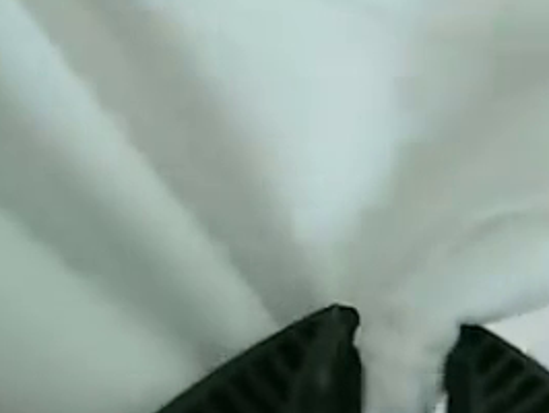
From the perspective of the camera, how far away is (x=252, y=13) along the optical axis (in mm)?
124

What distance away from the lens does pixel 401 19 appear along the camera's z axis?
12.3 cm

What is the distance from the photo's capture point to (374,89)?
128 millimetres

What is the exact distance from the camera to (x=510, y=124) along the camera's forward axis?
0.124 m

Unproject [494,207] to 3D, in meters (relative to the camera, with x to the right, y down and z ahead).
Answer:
(0.031, 0.000, 0.128)

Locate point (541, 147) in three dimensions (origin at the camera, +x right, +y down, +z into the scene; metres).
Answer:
(0.036, -0.008, 0.123)

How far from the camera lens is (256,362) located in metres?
0.122

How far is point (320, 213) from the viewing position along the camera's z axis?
5.32 inches

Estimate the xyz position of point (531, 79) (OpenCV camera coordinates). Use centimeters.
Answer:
(3.4, -1.7, 12.2)

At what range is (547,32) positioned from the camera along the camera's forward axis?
11.9 centimetres

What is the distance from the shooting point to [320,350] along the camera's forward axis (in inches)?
4.91

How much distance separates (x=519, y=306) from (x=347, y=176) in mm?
31

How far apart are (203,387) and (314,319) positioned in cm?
2.2

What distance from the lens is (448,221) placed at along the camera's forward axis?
0.131 metres
